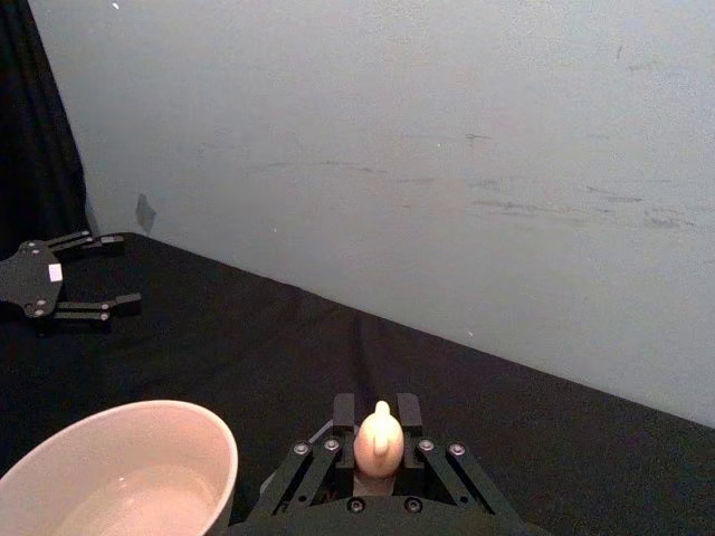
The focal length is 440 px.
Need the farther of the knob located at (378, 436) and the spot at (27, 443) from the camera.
The spot at (27, 443) lies farther out.
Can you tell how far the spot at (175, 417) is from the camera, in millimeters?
294 millimeters or so.
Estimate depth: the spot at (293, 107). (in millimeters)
Close to 514 millimeters.
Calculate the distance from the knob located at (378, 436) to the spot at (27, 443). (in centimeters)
Around 37.4 centimeters, point to point.
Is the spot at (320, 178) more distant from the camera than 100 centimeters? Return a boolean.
False
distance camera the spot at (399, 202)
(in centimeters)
Roughly 47.5 centimeters.
